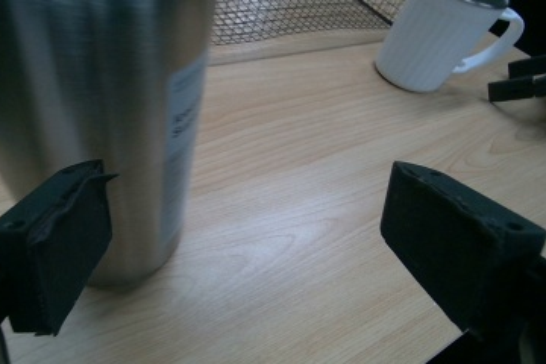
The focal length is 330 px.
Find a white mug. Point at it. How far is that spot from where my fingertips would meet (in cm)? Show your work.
Where the fingertips would meet: pixel (240, 167), depth ≈ 10.8 cm
White mug: pixel (439, 29), depth ≈ 32.0 cm
Forward = object depth - fingertip depth = 32.0 - 10.8 = 21.2 cm
Right of the fingertips ≈ 20.4 cm
Down from the fingertips ≈ -14.5 cm
Straight-line distance = √(forward² + right² + down²) = √(21.2² + 20.4² + (-14.5)²) = 32.8 cm
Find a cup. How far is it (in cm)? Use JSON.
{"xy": [73, 72], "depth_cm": 8.3}
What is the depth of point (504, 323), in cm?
6.6
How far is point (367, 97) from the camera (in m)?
0.352
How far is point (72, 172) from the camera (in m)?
0.085
